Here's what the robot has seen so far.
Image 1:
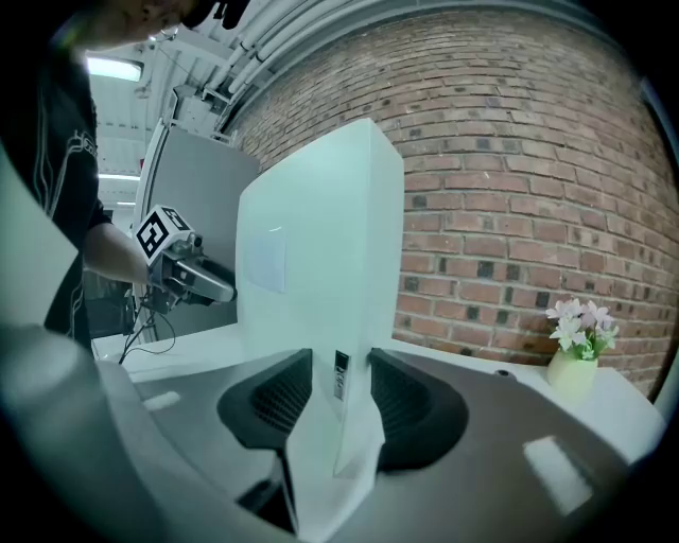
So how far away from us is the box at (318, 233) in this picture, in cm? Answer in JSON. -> {"answer_cm": 10.9}
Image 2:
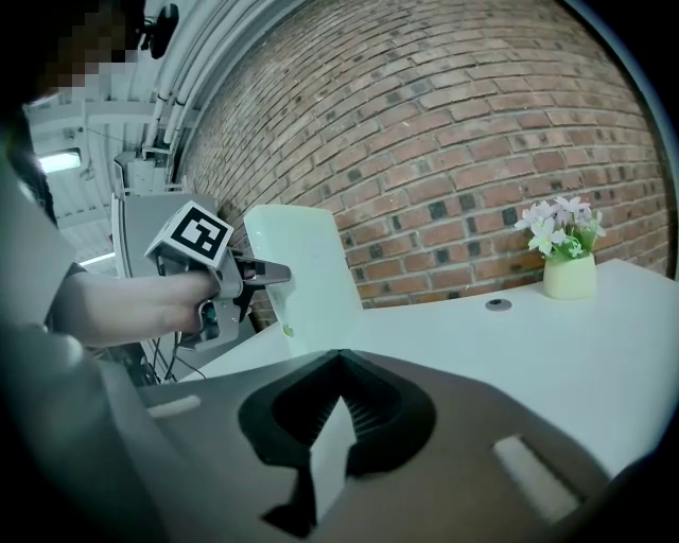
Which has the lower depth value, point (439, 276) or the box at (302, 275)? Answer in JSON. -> {"answer": "box at (302, 275)"}
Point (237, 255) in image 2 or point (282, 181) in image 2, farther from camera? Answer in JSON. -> {"answer": "point (282, 181) in image 2"}
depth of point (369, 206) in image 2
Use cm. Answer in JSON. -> {"answer_cm": 43.9}
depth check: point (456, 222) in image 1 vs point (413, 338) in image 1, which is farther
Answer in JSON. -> {"answer": "point (413, 338) in image 1"}
